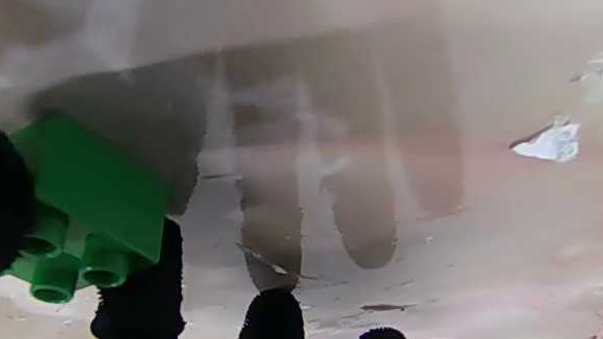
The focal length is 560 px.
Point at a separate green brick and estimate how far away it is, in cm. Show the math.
Location: (96, 237)
Opposite edges: (85, 285), (90, 133)
Apparent size = sqrt((90 - 85)^2 + (285 - 133)^2) = 152 px
True size ≈ 3.2 cm
Depth = focal length * true size / apparent size = 560 * 3.2 / 152 = 11.8 cm
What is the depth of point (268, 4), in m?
0.09
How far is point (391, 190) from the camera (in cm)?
13.1
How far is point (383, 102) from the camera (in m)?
0.11
